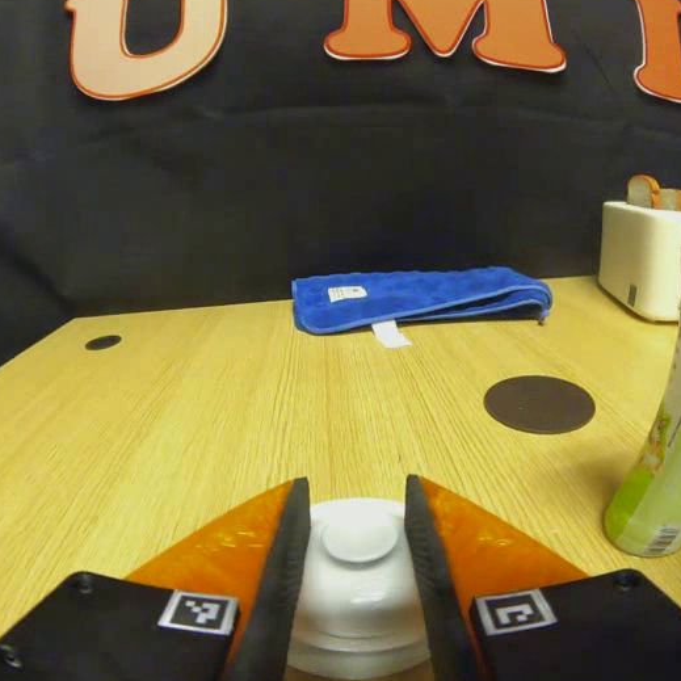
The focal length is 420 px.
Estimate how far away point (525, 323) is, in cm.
50.6
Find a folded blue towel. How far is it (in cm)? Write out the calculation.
Position in the image: (421, 297)
Opposite edges: (294, 307), (546, 287)
Apparent span = sqrt((546 - 294)**2 + (307 - 287)**2) = 253 px
True span ~ 34.7 cm
Depth = focal length * true span / apparent span = 420 * 34.7 / 253 = 57.6 cm
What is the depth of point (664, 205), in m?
0.445
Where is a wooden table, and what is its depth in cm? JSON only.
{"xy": [142, 452], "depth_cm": 29.5}
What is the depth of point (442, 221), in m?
0.603
